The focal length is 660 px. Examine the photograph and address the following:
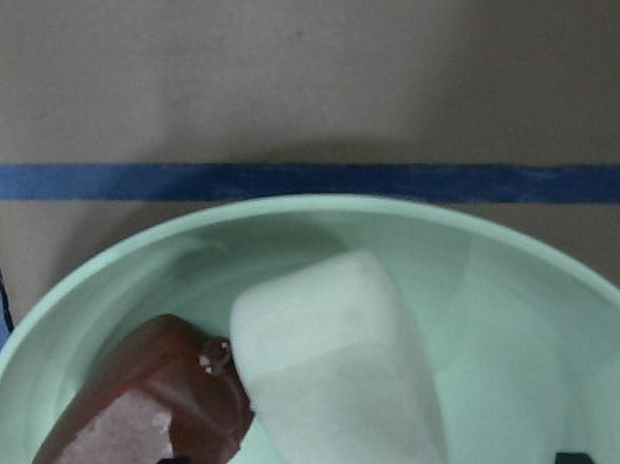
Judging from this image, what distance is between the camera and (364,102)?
164 mm

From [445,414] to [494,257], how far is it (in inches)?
2.13

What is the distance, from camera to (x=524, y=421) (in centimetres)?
19.3

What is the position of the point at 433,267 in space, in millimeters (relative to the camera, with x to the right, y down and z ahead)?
(33, 10, 174)

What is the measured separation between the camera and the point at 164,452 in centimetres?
16.0

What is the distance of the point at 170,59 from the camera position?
0.16 m

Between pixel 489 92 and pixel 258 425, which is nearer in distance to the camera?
pixel 489 92

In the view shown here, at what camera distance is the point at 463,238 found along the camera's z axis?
6.66 inches

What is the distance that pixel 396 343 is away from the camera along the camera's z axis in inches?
5.82

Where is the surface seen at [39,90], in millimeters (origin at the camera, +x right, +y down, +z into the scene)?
(-69, -36, 170)

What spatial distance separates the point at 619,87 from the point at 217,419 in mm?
127

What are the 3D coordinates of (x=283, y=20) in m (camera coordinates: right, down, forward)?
(-0.006, -0.050, 0.156)

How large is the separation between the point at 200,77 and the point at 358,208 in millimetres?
51

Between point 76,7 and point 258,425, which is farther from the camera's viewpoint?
point 258,425

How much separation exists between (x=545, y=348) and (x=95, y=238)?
0.13 m

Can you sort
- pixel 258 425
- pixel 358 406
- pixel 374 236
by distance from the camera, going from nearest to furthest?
1. pixel 358 406
2. pixel 374 236
3. pixel 258 425

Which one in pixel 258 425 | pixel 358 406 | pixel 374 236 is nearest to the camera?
pixel 358 406

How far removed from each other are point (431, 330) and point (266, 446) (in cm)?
6.8

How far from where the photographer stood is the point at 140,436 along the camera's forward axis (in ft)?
0.52

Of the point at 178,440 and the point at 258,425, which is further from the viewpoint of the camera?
the point at 258,425

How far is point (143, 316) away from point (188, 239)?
28 millimetres

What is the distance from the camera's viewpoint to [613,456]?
0.18 m

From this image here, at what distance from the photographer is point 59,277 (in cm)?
19.4
